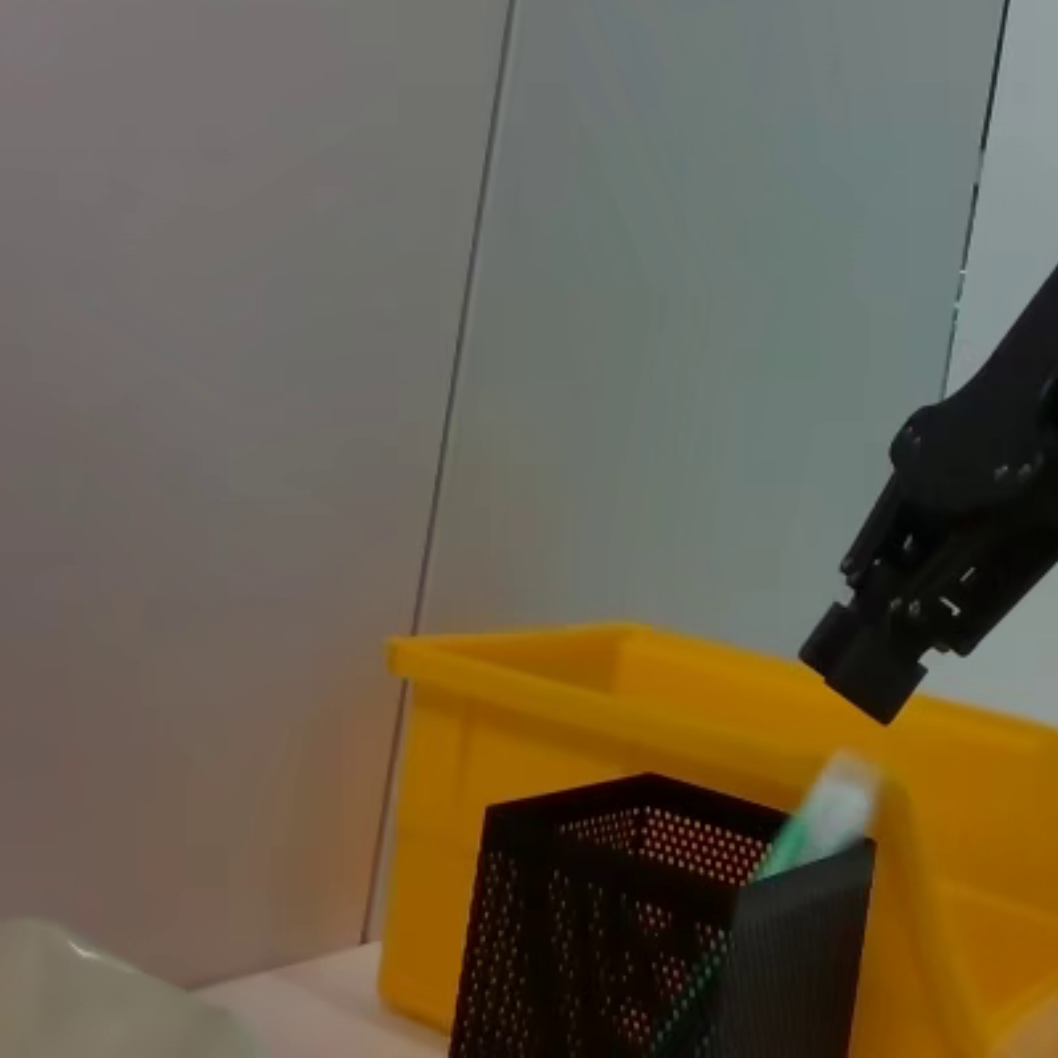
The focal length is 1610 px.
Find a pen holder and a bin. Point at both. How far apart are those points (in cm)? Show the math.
Pen holder: pixel (621, 932), depth ~ 36.1 cm
Bin: pixel (998, 926), depth ~ 54.2 cm
Offset in the image plane ~ 12.7 cm
Depth offset = 54.2 - 36.1 = 18.1 cm
Distance = sqrt(offset in the image plane**2 + depth offset**2) = sqrt(12.7**2 + 18.1**2) = 22.1 cm
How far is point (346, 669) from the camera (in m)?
0.561
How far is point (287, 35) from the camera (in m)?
0.502
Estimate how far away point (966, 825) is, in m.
0.555
